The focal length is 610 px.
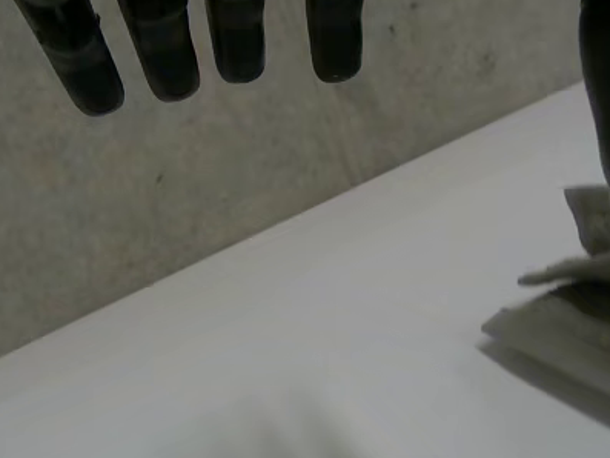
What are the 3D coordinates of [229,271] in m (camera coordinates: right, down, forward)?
(-0.071, 0.041, 0.584)

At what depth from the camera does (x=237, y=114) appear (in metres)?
0.649

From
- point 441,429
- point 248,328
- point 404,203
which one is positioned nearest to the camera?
point 441,429

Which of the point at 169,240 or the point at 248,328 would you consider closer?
the point at 248,328

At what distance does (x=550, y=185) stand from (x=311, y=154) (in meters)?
0.281

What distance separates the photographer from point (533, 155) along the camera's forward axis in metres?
0.572

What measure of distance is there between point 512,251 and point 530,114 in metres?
0.372

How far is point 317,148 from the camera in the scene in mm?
682

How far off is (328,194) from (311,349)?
333 millimetres

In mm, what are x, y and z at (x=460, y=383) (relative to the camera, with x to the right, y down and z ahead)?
(77, 77, 291)

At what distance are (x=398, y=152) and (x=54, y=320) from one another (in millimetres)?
417

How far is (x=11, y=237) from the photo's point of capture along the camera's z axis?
605 mm

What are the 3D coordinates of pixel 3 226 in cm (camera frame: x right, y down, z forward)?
(-28.8, -0.1, 60.1)

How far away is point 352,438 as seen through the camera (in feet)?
0.927

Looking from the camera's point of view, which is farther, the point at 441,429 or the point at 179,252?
the point at 179,252

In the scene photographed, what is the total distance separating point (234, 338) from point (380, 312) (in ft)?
0.374

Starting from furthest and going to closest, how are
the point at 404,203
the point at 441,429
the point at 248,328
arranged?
1. the point at 404,203
2. the point at 248,328
3. the point at 441,429

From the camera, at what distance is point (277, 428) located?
0.314 m

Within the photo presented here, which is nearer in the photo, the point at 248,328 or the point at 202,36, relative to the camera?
the point at 248,328

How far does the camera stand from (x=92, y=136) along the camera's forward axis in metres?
0.610

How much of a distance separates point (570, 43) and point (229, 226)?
1.613 ft

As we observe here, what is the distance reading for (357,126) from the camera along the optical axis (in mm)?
693

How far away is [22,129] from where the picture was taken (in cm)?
59.1
